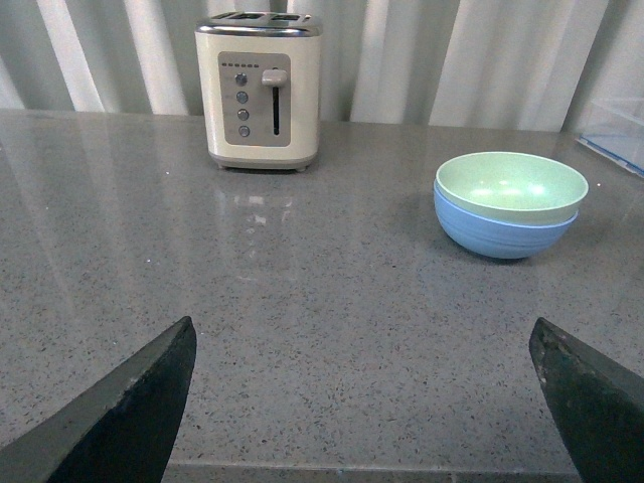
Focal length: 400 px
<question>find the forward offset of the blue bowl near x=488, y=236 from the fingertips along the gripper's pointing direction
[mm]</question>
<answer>About 237 mm.</answer>
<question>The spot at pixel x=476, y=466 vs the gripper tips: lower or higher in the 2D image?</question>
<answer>Lower.</answer>
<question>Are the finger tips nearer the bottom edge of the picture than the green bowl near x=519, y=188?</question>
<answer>Yes.</answer>
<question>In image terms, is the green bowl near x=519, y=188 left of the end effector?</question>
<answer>No.</answer>
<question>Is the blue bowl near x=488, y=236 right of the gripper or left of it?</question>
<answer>Right.</answer>
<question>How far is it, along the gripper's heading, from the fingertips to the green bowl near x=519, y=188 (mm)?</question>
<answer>About 330 mm.</answer>
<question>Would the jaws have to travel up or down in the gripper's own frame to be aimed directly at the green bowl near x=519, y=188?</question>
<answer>Down.</answer>
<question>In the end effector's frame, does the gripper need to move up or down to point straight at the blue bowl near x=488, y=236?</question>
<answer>Down.</answer>
